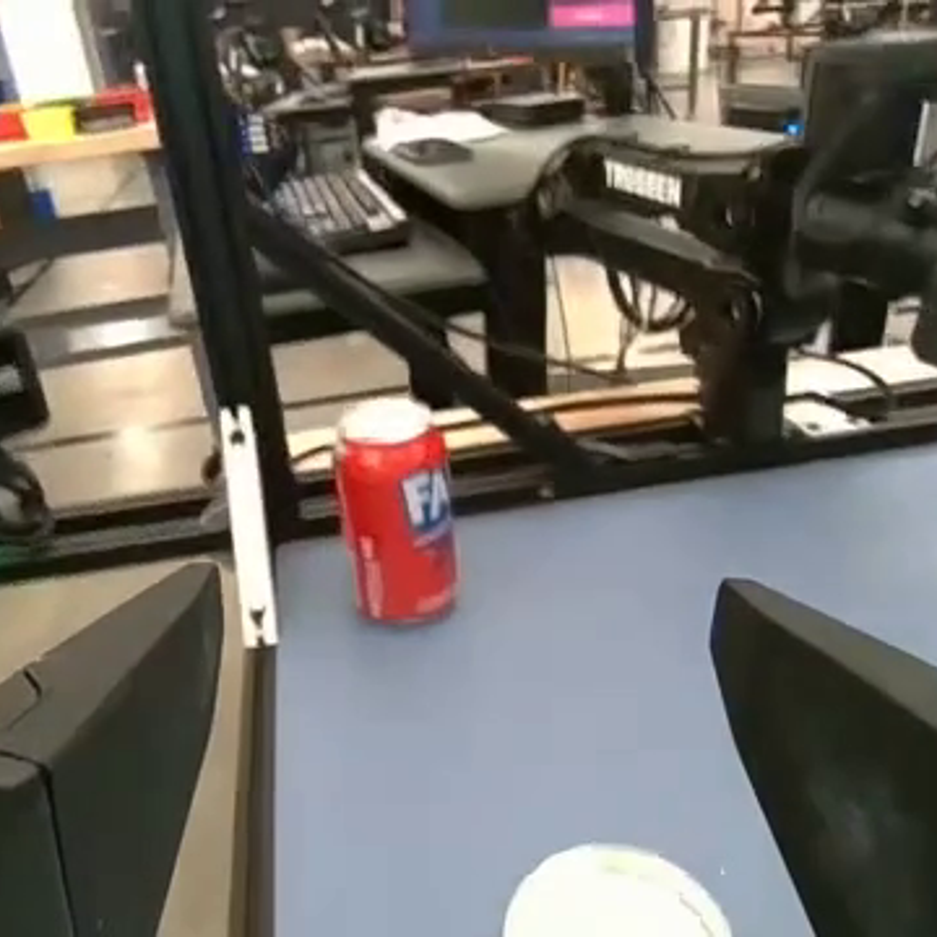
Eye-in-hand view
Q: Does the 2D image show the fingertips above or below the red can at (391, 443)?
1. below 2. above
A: 1
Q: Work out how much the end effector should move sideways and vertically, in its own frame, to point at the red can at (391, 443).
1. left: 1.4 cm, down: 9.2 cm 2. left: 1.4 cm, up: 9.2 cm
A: 1
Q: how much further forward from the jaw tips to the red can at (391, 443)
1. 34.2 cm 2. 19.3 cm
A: 1
